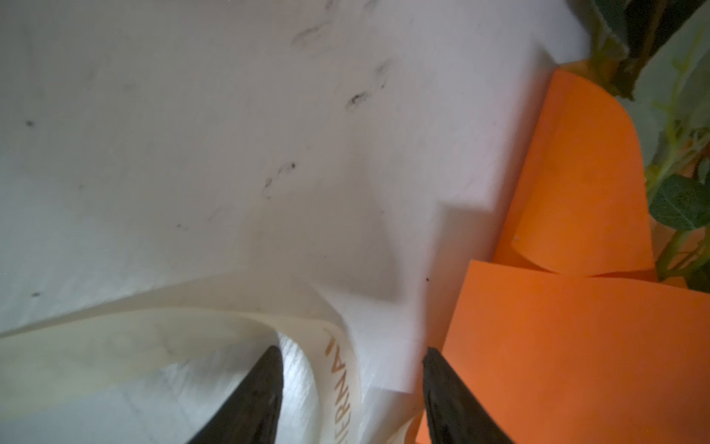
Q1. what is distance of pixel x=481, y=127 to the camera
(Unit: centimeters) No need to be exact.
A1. 11 cm

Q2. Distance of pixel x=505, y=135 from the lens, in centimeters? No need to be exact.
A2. 12 cm

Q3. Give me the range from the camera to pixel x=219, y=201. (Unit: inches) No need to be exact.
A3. 3 in

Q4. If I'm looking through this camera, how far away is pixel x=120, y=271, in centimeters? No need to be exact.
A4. 8 cm

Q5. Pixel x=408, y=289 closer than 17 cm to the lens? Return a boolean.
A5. True

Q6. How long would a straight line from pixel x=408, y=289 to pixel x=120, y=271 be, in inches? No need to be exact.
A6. 4 in

